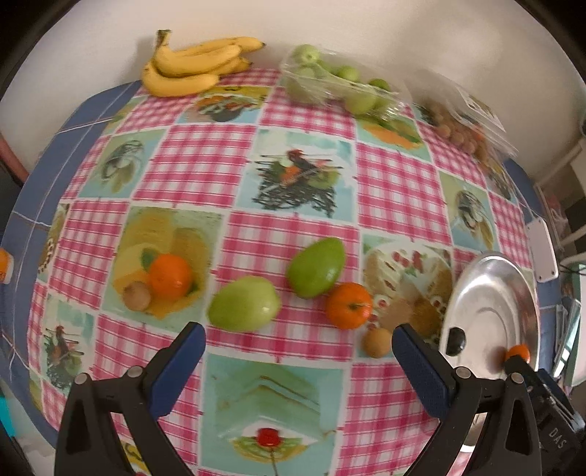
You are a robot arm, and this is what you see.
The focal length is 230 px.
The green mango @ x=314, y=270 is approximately 4 cm in width.
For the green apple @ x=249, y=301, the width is 4 cm.
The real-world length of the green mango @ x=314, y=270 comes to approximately 5 cm.
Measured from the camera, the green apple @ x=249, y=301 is 15 cm away.
